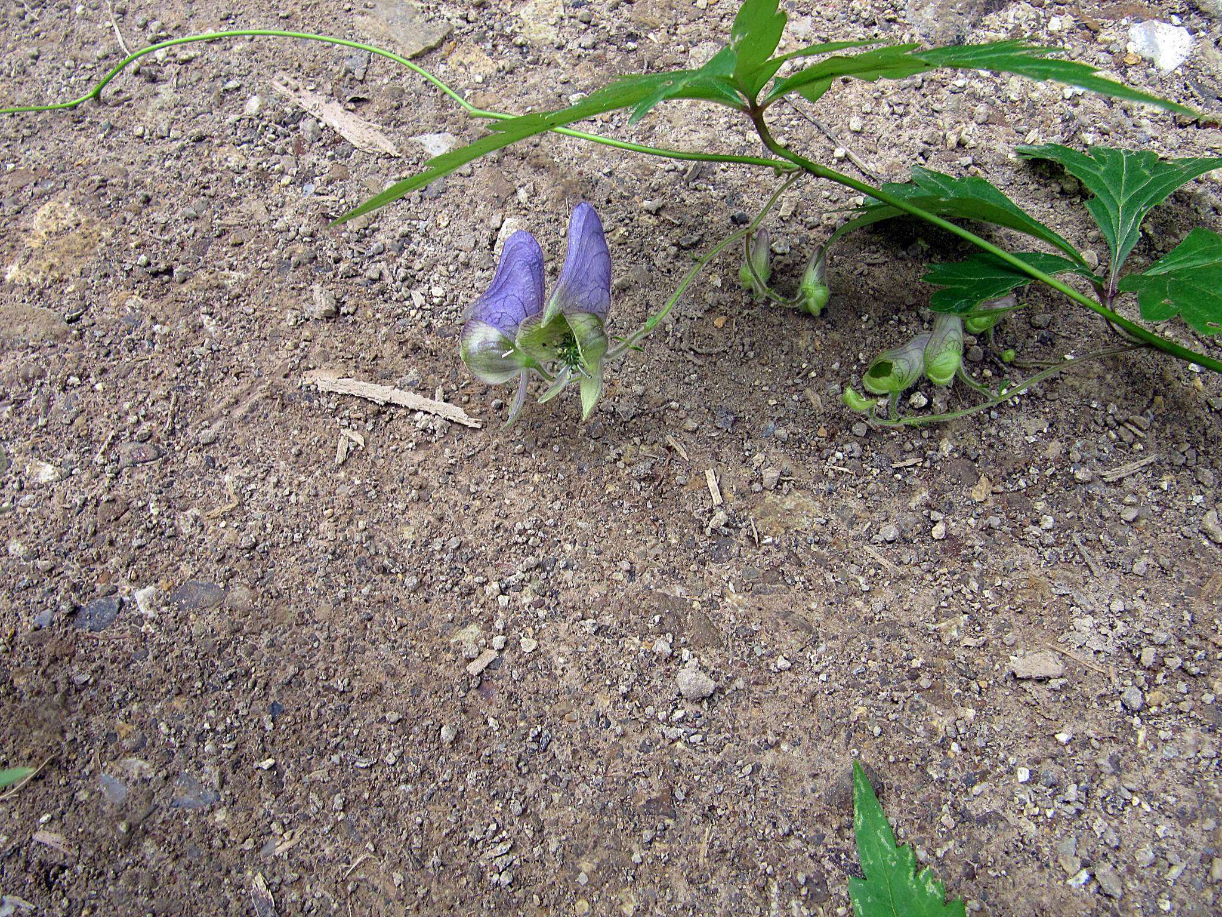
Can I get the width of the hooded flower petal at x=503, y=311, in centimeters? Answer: Around 1.1 centimeters, I'd say.
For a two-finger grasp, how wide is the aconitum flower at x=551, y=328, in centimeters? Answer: About 2.2 centimeters, judging by the image.
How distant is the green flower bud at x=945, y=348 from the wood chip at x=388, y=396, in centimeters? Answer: Around 9.9 centimeters.
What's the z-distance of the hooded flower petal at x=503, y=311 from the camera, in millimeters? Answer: It's roughly 198 millimeters from the lens.
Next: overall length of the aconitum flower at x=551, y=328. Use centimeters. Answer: Estimated 3.8 centimeters.
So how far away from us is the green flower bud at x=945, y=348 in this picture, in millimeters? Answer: I'd say 199 millimeters.
